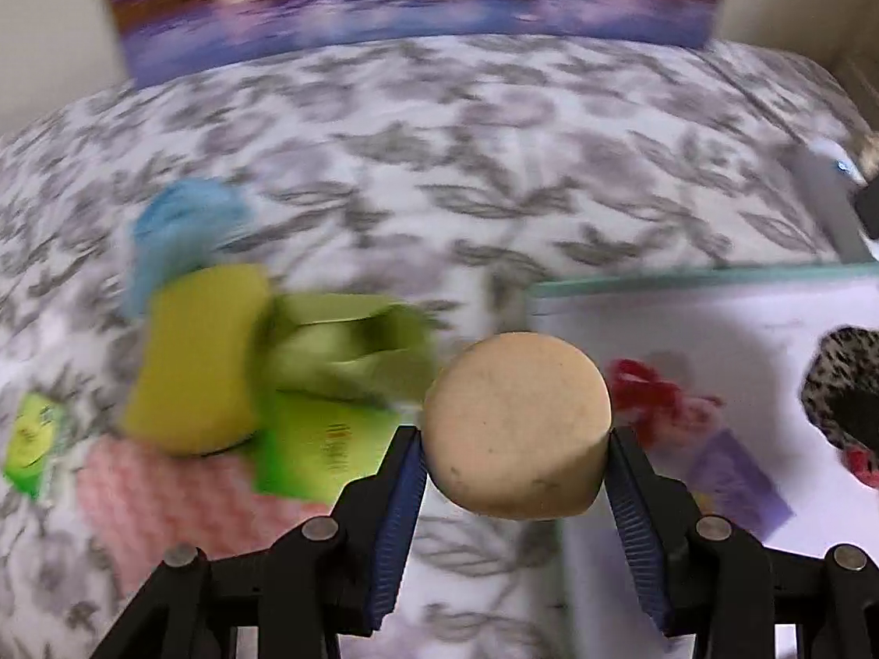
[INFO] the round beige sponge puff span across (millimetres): 46
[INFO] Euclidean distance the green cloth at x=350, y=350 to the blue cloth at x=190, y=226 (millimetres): 130
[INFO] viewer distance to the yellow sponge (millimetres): 189
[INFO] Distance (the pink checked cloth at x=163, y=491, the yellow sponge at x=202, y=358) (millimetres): 70
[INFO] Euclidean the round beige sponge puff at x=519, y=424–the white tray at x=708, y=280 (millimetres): 178
